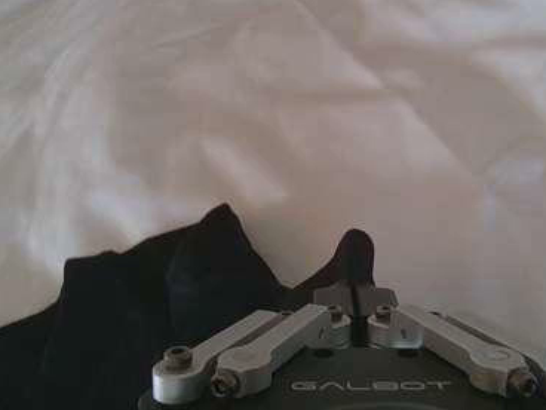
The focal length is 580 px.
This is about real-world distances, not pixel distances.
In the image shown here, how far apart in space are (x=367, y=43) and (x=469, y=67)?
3.48 inches

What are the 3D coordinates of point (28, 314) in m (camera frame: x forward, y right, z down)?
(0.362, -0.144, 0.064)

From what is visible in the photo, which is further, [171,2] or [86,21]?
[86,21]

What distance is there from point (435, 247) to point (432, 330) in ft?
0.424

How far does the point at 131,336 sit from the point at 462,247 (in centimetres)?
16.9

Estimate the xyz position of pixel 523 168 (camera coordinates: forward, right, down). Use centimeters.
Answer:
(27.8, 12.4, -1.8)

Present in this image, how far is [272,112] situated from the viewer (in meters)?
0.395

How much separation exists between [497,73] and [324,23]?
0.550 feet

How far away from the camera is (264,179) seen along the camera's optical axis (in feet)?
1.157

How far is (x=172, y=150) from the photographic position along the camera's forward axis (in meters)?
0.407

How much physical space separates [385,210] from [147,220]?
0.498 ft

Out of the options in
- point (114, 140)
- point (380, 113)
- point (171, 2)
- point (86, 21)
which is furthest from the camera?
point (86, 21)

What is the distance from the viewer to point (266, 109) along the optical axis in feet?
1.316

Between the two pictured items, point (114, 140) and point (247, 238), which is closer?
point (247, 238)

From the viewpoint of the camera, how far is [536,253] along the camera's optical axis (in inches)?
9.71

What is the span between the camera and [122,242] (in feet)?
1.202

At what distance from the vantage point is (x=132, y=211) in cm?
38.1

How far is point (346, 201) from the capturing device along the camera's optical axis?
1.037 feet

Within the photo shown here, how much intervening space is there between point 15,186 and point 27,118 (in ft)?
0.351

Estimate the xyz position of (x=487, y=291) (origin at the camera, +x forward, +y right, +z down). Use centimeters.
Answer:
(24.5, 9.2, 3.7)

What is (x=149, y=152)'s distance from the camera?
414 mm

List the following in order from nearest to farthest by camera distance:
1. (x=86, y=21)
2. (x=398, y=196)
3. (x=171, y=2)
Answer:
1. (x=398, y=196)
2. (x=171, y=2)
3. (x=86, y=21)

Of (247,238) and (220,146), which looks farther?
(220,146)
